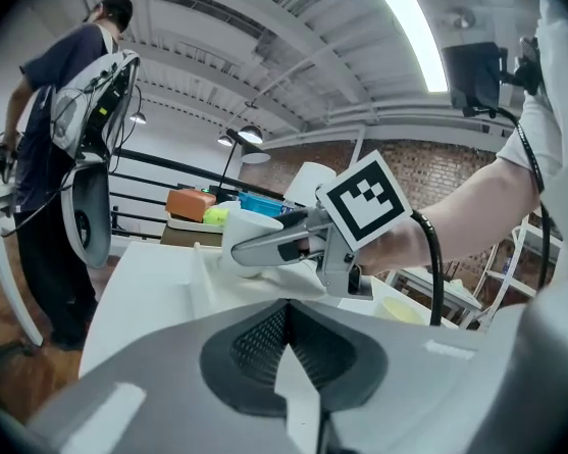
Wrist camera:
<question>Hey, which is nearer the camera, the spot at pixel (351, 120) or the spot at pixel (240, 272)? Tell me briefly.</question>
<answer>Pretty sure it's the spot at pixel (240, 272).</answer>
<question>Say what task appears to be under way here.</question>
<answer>Someone is using a hand-held gripper to pick up or place a white cup at a white table.</answer>
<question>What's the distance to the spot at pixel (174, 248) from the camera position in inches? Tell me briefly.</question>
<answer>Roughly 12.7 inches from the viewpoint.</answer>
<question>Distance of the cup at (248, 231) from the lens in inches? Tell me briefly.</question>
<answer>About 6.9 inches.</answer>
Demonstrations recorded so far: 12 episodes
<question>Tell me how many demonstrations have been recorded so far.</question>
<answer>So far, 12 episodes have been recorded.</answer>
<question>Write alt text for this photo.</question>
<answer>A fisheye view of a gripper with a black-and-white marker holding a white cup over a white table in a brick-walled room.</answer>
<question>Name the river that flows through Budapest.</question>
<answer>The Danube</answer>
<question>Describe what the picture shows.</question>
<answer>In a bright room with a brick wall, an arm reaches in with a marker-tagged gripper around a white cup, while a person in dark clothes wearing a pack stands at the left.</answer>
